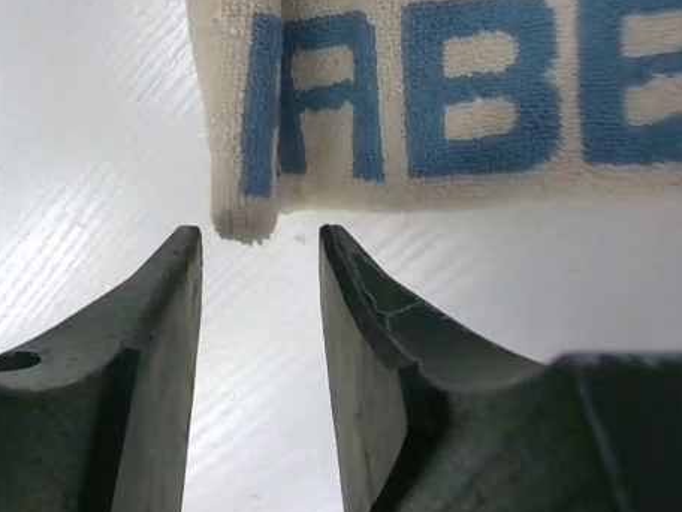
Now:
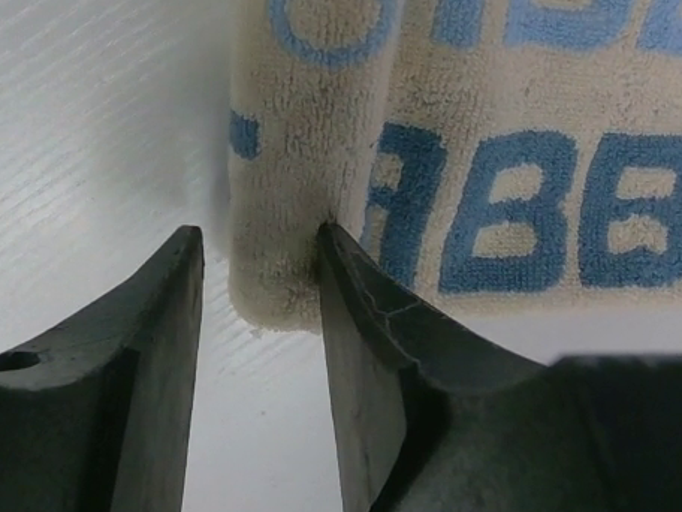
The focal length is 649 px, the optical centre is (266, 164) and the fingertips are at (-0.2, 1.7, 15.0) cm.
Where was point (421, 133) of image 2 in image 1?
[352, 16]
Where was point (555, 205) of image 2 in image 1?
[540, 75]
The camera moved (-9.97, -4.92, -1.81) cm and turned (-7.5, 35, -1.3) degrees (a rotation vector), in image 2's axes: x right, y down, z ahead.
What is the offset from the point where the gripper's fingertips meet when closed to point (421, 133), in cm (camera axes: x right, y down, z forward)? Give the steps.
Match in image 1: (352, 16)
Lens distortion: small
Corrected for the turn = (352, 16) rotated by (7.5, -35, 1.3) degrees = (-72, -106)
Parallax in x = -72 - 421 = -493 px
Pixels from centre = -72 - 266 = -338 px
Depth = (focal length * move right - pixels from centre * move ahead) / parallax = (649 * (-9.97) - (-338) * (-1.81)) / (-493) = (-6470.53 - 611.78) / (-493) = -7082.31 / (-493) = 14.4 cm
Right of the camera = (x - centre x) * depth / focal length = (421 - 266) * 14.4 / 649 = 3.4 cm
Down from the camera = (y - centre y) * depth / focal length = (133 - 164) * 14.4 / 649 = -0.7 cm
From the fingertips = (right, down, depth) - fingertips = (3.4, -0.7, 14.4) - (-0.2, 1.7, 15.0) = (3.6, -2.4, -0.6) cm
Between the fingers? no
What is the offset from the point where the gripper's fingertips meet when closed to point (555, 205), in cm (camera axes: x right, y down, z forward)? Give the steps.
Match in image 1: (540, 75)
Lens distortion: small
Corrected for the turn = (540, 75) rotated by (7.5, -35, 1.3) degrees = (131, -7)
Parallax in x = 131 - 555 = -424 px
Pixels from centre = 131 - 266 = -135 px
Depth = (focal length * move right - pixels from centre * move ahead) / parallax = (649 * (-9.97) - (-135) * (-1.81)) / (-424) = (-6470.53 - 244.35) / (-424) = -6714.88 / (-424) = 15.8 cm
Right of the camera = (x - centre x) * depth / focal length = (555 - 266) * 15.8 / 649 = 7.0 cm
Down from the camera = (y - centre y) * depth / focal length = (205 - 164) * 15.8 / 649 = 1.0 cm
From the fingertips = (right, down, depth) - fingertips = (7.0, 1.0, 15.8) - (-0.2, 1.7, 15.0) = (7.2, -0.7, 0.8) cm
Between the fingers? no
